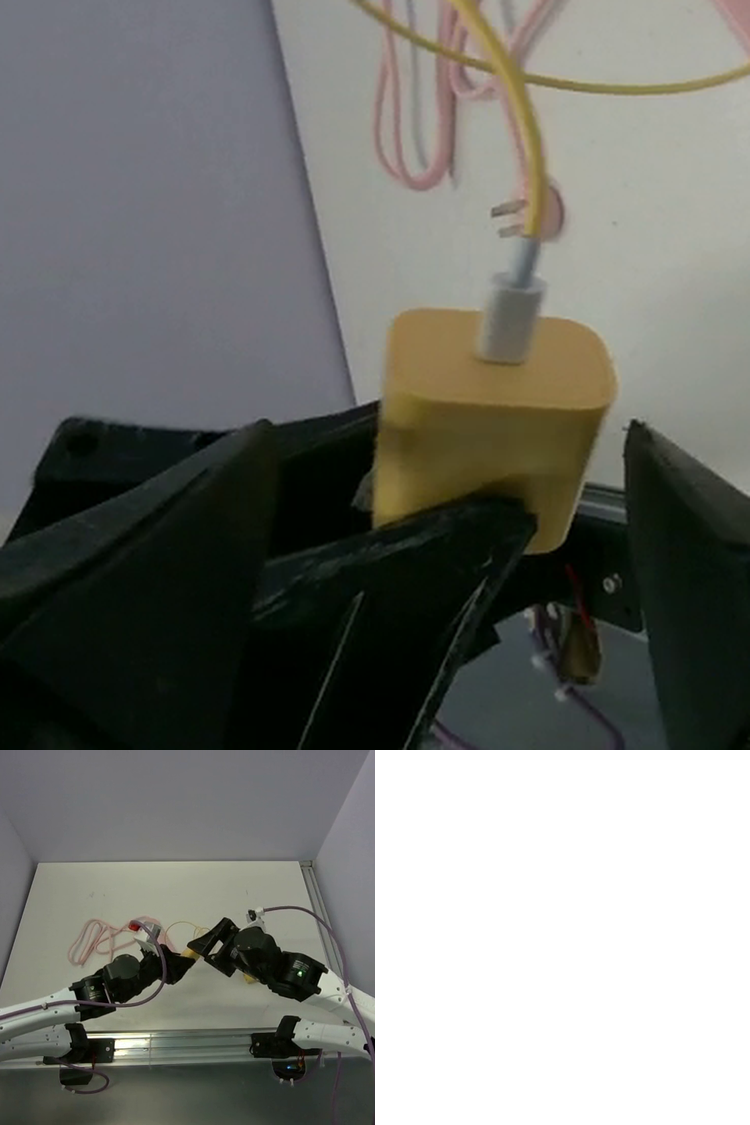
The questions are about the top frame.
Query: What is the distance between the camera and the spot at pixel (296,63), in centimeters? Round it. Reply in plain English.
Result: Along the camera's viewing axis, the spot at pixel (296,63) is 77 cm out.
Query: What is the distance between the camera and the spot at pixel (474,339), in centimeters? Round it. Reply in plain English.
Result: Along the camera's viewing axis, the spot at pixel (474,339) is 15 cm out.
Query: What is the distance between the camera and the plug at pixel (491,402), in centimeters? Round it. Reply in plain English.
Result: Along the camera's viewing axis, the plug at pixel (491,402) is 14 cm out.
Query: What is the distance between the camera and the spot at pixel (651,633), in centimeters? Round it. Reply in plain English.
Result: Along the camera's viewing axis, the spot at pixel (651,633) is 12 cm out.
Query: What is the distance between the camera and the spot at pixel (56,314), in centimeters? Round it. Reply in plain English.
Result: Along the camera's viewing axis, the spot at pixel (56,314) is 72 cm out.
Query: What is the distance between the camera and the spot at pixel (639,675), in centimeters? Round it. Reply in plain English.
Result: Along the camera's viewing axis, the spot at pixel (639,675) is 52 cm out.
